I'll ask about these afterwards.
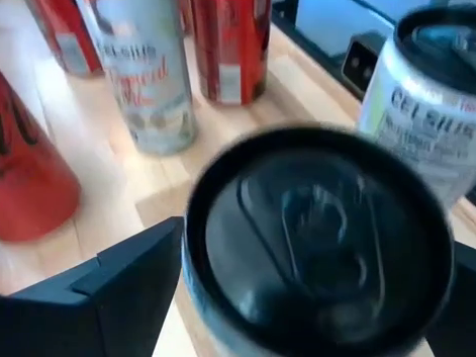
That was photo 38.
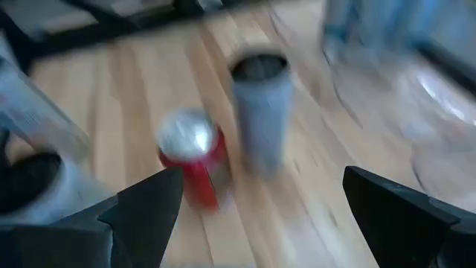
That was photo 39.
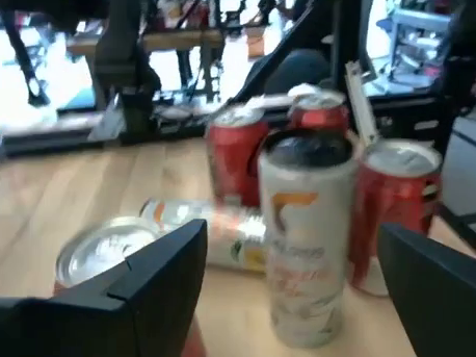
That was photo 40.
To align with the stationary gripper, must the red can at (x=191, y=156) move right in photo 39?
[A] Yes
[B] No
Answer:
A
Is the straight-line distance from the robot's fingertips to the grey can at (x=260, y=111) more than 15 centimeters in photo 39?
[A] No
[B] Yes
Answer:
A
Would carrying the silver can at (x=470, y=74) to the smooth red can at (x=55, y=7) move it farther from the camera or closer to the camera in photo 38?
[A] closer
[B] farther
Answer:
B
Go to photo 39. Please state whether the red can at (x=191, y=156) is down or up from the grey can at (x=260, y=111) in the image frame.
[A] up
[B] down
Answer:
B
